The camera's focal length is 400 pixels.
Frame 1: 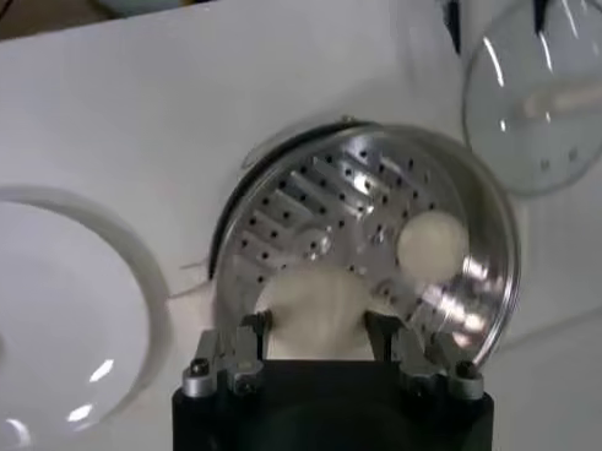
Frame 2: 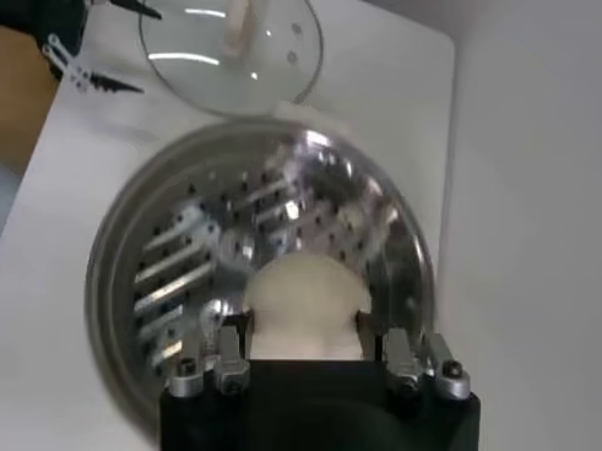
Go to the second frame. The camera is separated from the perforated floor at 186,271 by 38.7 centimeters.
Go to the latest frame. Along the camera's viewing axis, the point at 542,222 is 48.1 centimeters out.
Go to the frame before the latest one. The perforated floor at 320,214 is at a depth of 40.5 centimeters.
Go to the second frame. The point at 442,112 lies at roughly 71.8 centimeters from the camera.
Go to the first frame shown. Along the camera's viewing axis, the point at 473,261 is 43.6 centimeters out.
